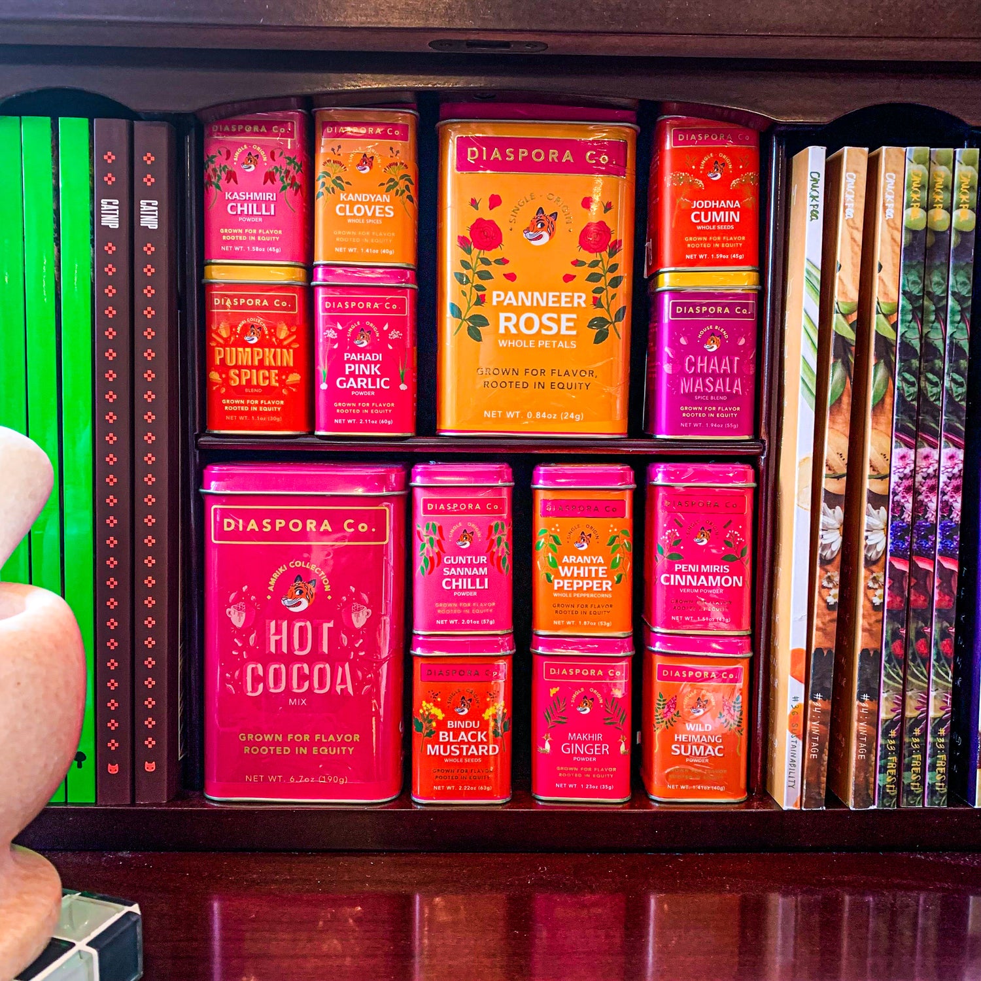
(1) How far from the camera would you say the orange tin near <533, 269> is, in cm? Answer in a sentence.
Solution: The depth of the orange tin near <533, 269> is 54.3 cm.
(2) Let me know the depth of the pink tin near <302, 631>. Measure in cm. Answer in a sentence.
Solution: The camera sees the pink tin near <302, 631> at a depth of 53.7 cm.
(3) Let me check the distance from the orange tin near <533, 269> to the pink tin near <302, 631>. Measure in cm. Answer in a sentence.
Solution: Taking depth into account, the orange tin near <533, 269> and the pink tin near <302, 631> are 17.4 cm apart.
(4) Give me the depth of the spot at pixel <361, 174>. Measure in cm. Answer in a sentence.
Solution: The picture puts the spot at pixel <361, 174> at a depth of 53.4 cm.
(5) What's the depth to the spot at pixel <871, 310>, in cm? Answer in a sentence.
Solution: The distance between the lens and the spot at pixel <871, 310> is 53.0 cm.
